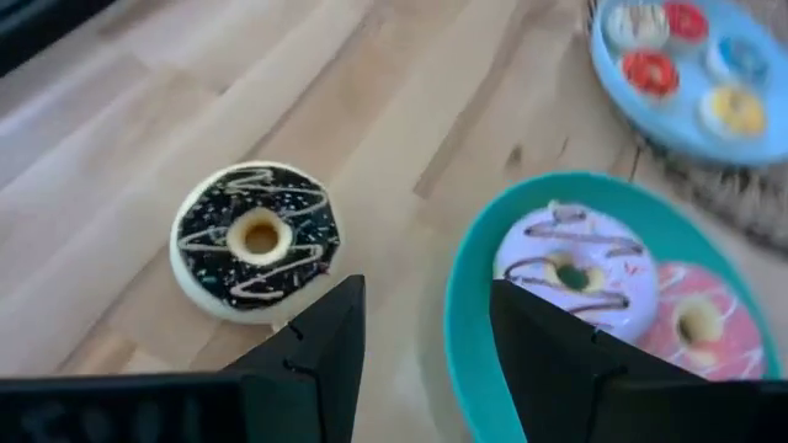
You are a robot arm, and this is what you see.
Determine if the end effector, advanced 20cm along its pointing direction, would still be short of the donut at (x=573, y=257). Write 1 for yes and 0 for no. 0
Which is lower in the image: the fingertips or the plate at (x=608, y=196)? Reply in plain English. The fingertips are lower in the image.
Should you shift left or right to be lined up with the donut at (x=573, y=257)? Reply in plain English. With respect to the fingers, the donut at (x=573, y=257) is located on the right.
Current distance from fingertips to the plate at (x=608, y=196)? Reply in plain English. The distance separating the plate at (x=608, y=196) from the fingertips is 20.6cm.
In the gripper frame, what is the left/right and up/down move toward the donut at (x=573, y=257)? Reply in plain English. To line the gripper up with the donut at (x=573, y=257) in its own frame, it should move 8.7cm to the right and 3.5cm down.
